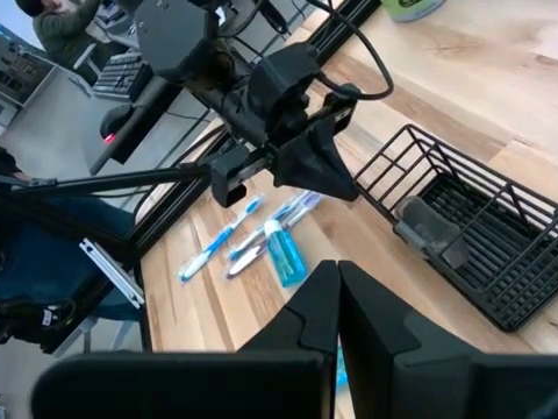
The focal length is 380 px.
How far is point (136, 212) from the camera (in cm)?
80.7
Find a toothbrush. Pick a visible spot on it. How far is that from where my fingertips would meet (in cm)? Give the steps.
Where the fingertips would meet: pixel (338, 275), depth ≈ 10.9 cm
Toothbrush: pixel (199, 261), depth ≈ 59.0 cm
Forward = object depth − fingertip depth = 59.0 − 10.9 = 48.1 cm
Right of the fingertips ≈ -17.0 cm
Down from the fingertips ≈ 6.0 cm
Distance = √(forward² + right² + down²) = √(48.1² + (-17.0)² + 6.0²) = 51.4 cm
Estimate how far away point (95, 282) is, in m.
0.756
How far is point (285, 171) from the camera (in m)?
0.349
